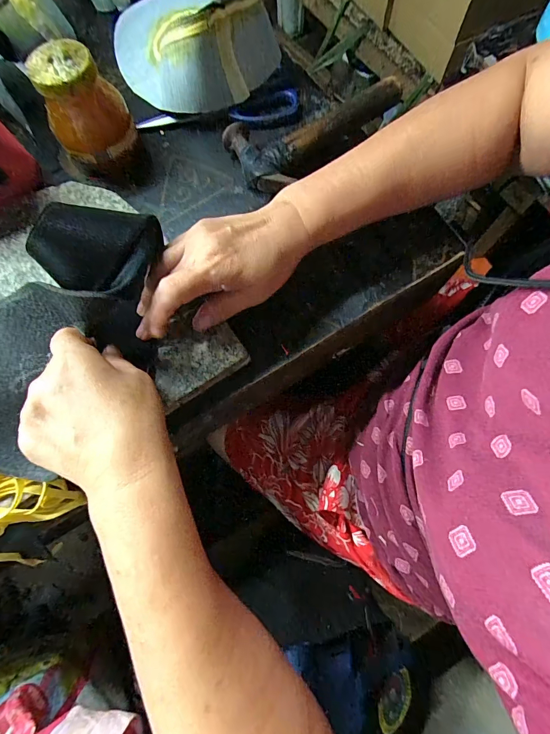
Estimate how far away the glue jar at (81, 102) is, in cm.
34.4
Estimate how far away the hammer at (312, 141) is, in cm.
36.6
